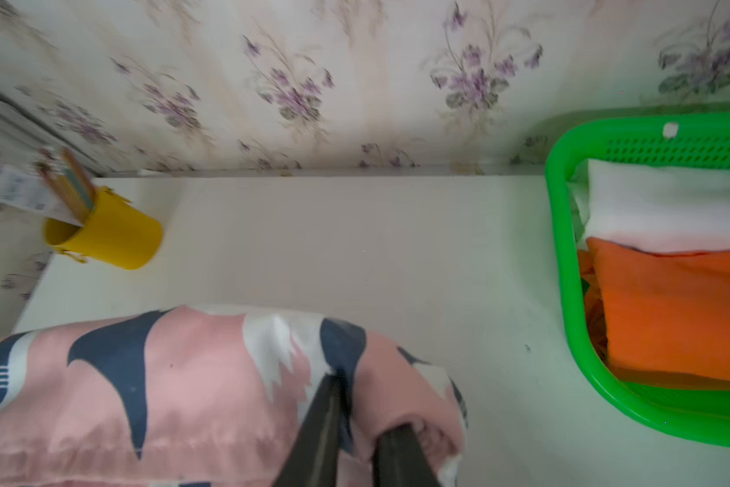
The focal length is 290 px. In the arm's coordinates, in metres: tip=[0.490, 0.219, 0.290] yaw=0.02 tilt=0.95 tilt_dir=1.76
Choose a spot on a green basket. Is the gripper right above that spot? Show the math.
Green basket: pixel (603, 136)
Spot straight below the gripper: (348, 391)
Offset right in the picture ≈ 0.244 m
Offset up in the picture ≈ 0.233 m
Picture right, in the arm's axes = (cos(yaw), sin(yaw)) = (cos(0.02), sin(0.02)) = (1.000, 0.020)
Picture up, in the arm's axes = (-sin(yaw), cos(yaw)) = (-0.020, 1.000)
Move = offset right * picture right + offset up * picture up = 0.244 * (1.000, 0.020) + 0.233 * (-0.020, 1.000) = (0.239, 0.238) m
Target = tip + move = (0.490, 0.219) + (0.239, 0.238) = (0.729, 0.457) m
Length of the move = sqrt(0.239^2 + 0.238^2) = 0.337 m
Lined up (within 0.02 m)? 0.337 >= 0.02, so no
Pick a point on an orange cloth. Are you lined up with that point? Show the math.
Orange cloth: pixel (684, 305)
Spot straight below the gripper: (348, 391)
Offset right in the picture ≈ 0.250 m
Offset up in the picture ≈ 0.061 m
Picture right, in the arm's axes = (cos(yaw), sin(yaw)) = (cos(0.02), sin(0.02)) = (1.000, 0.020)
Picture up, in the arm's axes = (-sin(yaw), cos(yaw)) = (-0.020, 1.000)
Move = offset right * picture right + offset up * picture up = 0.250 * (1.000, 0.020) + 0.061 * (-0.020, 1.000) = (0.249, 0.066) m
Target = tip + move = (0.490, 0.219) + (0.249, 0.066) = (0.739, 0.285) m
Length of the move = sqrt(0.249^2 + 0.066^2) = 0.258 m
Lined up (within 0.02 m)? 0.258 >= 0.02, so no
